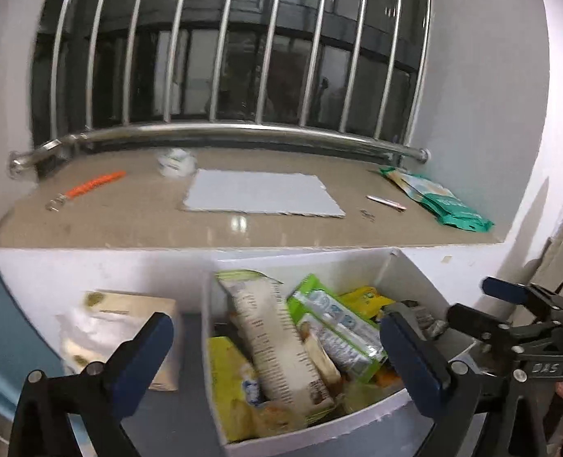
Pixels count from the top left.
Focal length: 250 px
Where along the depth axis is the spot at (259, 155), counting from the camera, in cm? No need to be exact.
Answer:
72 centimetres
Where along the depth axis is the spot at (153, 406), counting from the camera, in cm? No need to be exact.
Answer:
21 centimetres
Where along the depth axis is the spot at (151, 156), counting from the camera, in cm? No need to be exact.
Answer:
63 centimetres
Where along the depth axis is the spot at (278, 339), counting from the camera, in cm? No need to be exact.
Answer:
23 centimetres
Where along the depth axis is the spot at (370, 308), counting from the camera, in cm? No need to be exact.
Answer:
31 centimetres
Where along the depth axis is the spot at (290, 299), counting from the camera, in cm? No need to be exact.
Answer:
33 centimetres
